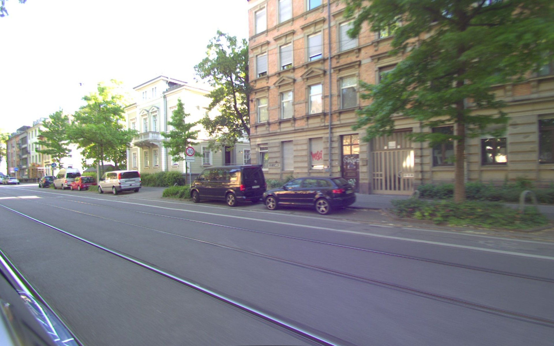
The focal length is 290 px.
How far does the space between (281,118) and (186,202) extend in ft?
29.1

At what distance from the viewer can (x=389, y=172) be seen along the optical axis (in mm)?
16145

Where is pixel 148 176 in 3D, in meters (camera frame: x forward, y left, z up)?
(31.34, 13.54, -0.45)

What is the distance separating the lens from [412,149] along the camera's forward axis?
15247 mm

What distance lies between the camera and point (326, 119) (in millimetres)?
18342

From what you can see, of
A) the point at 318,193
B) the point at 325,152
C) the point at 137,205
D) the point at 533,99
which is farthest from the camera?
the point at 325,152

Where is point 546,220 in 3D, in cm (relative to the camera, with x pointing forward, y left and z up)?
(768, -732, -126)

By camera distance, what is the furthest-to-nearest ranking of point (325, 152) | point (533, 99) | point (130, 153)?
1. point (130, 153)
2. point (325, 152)
3. point (533, 99)

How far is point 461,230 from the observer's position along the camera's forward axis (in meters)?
7.82

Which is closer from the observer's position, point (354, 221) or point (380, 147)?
point (354, 221)

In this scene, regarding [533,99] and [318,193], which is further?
[533,99]

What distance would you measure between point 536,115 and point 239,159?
88.3 ft

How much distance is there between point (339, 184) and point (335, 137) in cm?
775

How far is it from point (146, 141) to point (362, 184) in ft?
80.5

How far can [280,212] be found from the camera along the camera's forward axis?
1200cm

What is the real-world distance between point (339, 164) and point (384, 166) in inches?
105

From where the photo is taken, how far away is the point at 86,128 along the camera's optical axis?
24.7 meters

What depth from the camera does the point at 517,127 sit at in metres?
12.3

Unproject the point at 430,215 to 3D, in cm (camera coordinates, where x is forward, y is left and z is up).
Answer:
(890, -489, -131)

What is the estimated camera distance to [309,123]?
19.1 meters

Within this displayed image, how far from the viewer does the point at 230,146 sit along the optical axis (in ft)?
92.8

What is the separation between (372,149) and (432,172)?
346cm

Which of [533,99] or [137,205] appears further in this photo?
[137,205]
